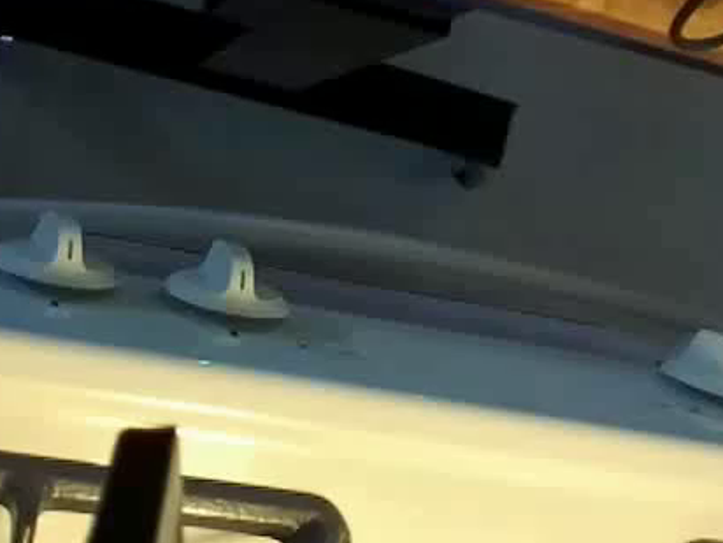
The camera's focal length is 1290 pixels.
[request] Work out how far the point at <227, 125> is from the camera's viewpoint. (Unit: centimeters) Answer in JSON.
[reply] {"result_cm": 136}
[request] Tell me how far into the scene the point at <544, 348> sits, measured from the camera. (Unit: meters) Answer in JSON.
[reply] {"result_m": 0.66}
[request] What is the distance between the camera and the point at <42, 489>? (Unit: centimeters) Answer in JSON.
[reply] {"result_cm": 48}
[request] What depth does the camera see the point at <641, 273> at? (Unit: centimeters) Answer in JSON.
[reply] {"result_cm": 150}
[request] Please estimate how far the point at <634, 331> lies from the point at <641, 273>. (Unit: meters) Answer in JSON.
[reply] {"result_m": 0.82}
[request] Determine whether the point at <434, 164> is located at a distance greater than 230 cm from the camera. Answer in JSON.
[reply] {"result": false}
